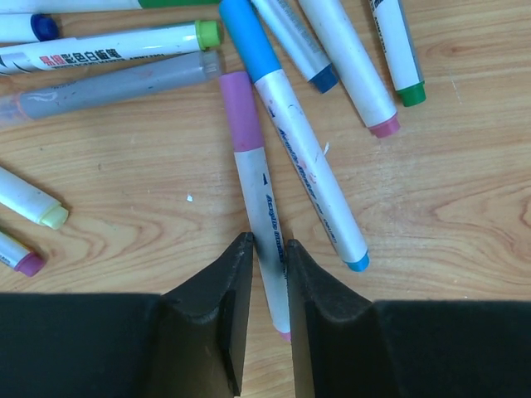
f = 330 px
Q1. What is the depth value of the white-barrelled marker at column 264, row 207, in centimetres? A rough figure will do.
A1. Roughly 14 centimetres

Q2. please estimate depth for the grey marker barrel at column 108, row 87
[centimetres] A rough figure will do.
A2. Roughly 13 centimetres

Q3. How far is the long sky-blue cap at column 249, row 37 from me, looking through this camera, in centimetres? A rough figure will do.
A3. Roughly 12 centimetres

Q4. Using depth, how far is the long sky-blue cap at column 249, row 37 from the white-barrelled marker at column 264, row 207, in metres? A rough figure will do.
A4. Roughly 0.07 metres

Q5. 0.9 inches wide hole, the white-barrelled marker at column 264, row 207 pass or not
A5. Yes

